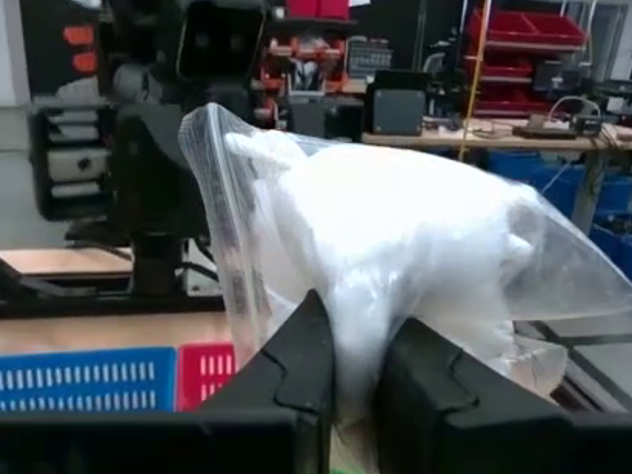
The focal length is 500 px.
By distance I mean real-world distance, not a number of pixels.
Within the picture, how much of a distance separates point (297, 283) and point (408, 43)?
4.37 metres

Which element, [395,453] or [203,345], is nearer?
[395,453]

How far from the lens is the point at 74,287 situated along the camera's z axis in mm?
558

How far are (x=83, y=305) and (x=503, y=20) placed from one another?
4.20 metres

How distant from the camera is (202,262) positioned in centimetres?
57.4

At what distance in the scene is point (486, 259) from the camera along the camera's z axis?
98 mm

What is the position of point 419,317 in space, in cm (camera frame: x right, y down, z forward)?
(1.9, 1.5, 9.5)

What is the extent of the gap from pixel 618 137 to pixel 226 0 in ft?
8.63

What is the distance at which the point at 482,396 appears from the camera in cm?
6.3

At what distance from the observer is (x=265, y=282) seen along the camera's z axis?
11.9 centimetres

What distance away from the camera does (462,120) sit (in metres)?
2.35

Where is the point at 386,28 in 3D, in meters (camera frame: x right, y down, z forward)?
(0.583, -1.728, 4.079)

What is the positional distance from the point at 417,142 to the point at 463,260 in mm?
1987

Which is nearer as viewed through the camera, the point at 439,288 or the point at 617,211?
the point at 439,288

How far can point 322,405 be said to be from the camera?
0.06m

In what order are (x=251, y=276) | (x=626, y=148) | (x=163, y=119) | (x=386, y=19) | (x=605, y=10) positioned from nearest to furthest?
(x=251, y=276), (x=163, y=119), (x=626, y=148), (x=386, y=19), (x=605, y=10)

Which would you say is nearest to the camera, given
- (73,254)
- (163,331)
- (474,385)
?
(474,385)

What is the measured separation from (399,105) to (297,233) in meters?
1.99

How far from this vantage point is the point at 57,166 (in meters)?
0.21

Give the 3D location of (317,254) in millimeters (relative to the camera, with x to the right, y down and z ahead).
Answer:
(0, 3, 97)

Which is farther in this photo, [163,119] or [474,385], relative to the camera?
[163,119]

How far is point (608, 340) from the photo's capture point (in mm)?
2110

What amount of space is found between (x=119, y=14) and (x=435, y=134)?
195.7 centimetres
